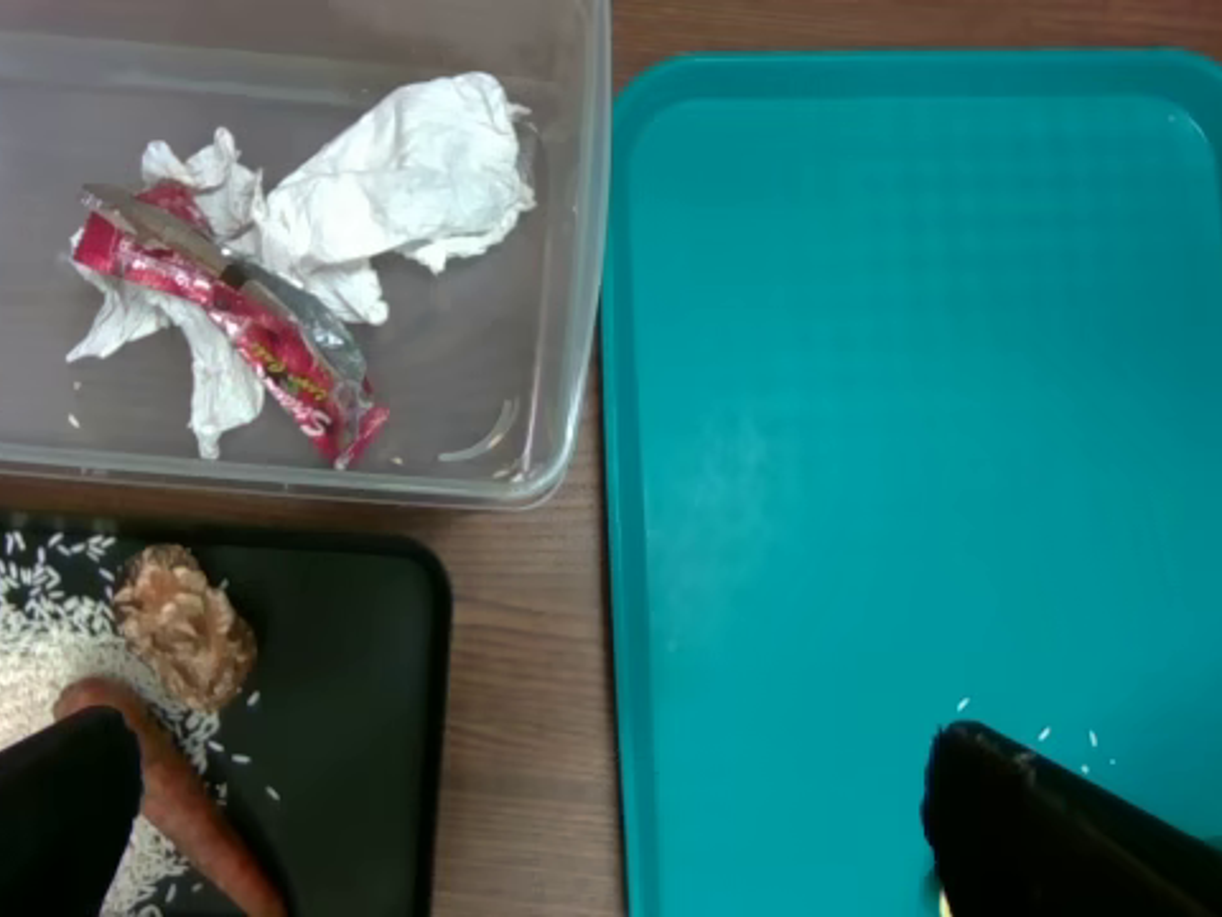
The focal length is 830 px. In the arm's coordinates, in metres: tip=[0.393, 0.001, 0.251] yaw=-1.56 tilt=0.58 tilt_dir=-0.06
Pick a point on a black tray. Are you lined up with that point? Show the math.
Black tray: pixel (342, 597)
Going straight down, the gripper lands at: (501, 617)
Gap right in the picture ≈ -0.067 m
Gap up in the picture ≈ 0.008 m
Picture right, in the arm's axes = (cos(yaw), sin(yaw)) = (cos(-1.56), sin(-1.56)) = (0.011, -1.000)
Picture up, in the arm's axes = (-sin(yaw), cos(yaw)) = (1.000, 0.011)
Move = gap right * picture right + gap up * picture up = -0.067 * (0.011, -1.000) + 0.008 * (1.000, 0.011) = (0.007, 0.067) m
Target = tip + move = (0.393, 0.001) + (0.007, 0.067) = (0.400, 0.068) m
Length of the move = sqrt(0.007^2 + 0.067^2) = 0.067 m
Lined up (within 0.02 m)? 0.067 >= 0.02, so no
